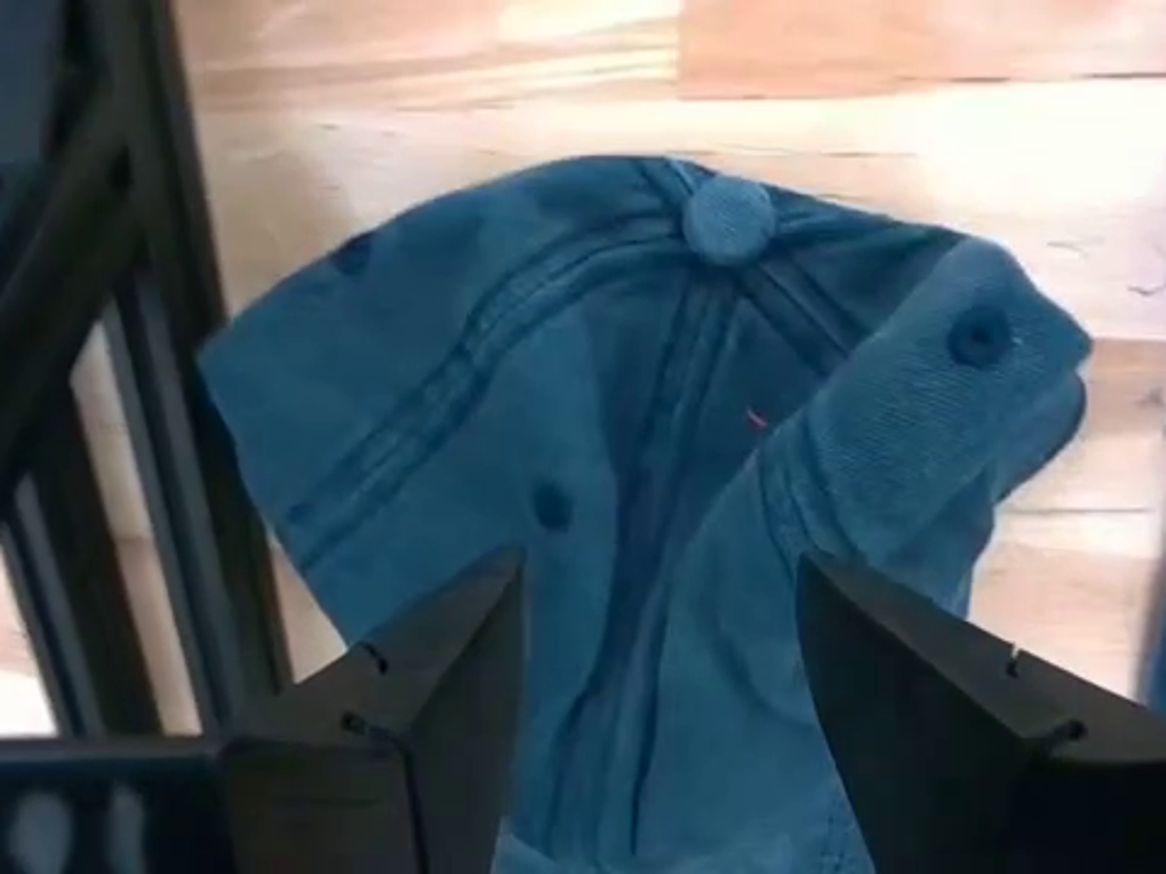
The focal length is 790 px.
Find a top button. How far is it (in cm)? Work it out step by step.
Location: (732, 217)
Edges: (683, 220), (773, 220)
Size in the image = 773 − 683 = 90 px
Actual size ≈ 1.8 cm
Distance from the camera = focal length × actual size ÷ size in the image = 790 × 1.8 ÷ 90 = 15.8 cm
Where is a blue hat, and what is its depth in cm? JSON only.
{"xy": [671, 375], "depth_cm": 16.9}
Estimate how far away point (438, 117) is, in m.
0.19
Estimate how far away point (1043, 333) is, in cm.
13.9
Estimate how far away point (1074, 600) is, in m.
0.20
